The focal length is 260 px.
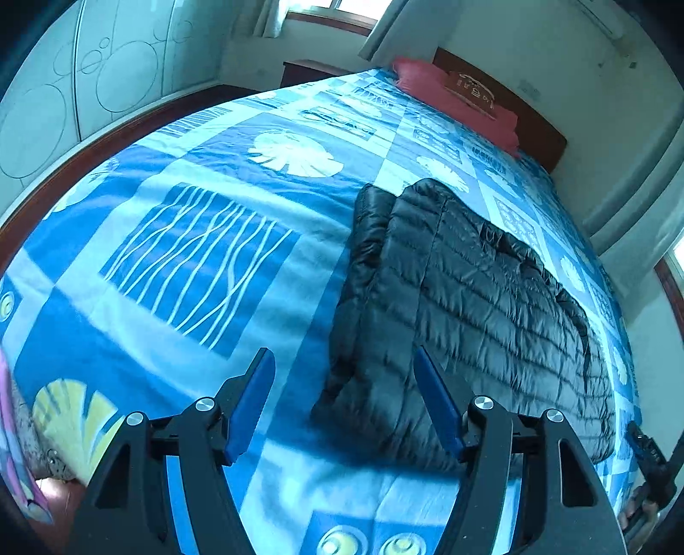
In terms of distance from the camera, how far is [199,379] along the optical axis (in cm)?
15.3

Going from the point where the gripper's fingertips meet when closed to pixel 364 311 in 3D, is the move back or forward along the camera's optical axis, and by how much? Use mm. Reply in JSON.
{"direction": "forward", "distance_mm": 40}

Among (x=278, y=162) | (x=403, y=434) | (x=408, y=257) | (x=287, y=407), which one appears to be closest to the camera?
(x=403, y=434)

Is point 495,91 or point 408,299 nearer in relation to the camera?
point 408,299

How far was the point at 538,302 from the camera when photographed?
24.8cm

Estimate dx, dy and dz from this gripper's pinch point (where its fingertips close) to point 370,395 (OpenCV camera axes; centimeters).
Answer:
(1.4, 2.7, 0.7)

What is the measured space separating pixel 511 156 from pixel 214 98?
85.45 inches

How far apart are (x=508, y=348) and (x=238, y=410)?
223 mm

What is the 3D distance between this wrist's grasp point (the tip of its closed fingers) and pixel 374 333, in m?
0.04

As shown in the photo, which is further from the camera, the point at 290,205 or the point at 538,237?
the point at 538,237

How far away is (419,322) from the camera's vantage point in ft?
0.57

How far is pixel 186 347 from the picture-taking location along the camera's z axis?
161 millimetres

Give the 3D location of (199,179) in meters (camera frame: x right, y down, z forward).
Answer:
(-0.168, -0.122, 0.250)

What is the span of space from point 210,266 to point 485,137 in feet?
4.83

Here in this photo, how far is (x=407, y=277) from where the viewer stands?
0.19 metres

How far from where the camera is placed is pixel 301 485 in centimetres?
13.4

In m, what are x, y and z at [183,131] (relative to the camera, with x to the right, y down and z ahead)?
(-0.247, -0.236, 0.292)

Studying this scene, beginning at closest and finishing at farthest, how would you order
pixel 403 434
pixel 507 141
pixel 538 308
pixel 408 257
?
pixel 403 434
pixel 408 257
pixel 538 308
pixel 507 141

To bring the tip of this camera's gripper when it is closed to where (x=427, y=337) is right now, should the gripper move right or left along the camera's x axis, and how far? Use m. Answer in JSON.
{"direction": "right", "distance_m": 0.057}

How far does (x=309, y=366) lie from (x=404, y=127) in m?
0.69

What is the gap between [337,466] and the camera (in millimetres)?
150

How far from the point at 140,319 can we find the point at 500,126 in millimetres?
1703

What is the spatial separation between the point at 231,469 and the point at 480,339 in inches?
8.26

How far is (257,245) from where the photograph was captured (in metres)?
0.23

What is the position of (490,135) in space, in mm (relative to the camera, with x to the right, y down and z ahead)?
(800, -820, 1097)

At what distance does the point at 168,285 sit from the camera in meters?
0.18
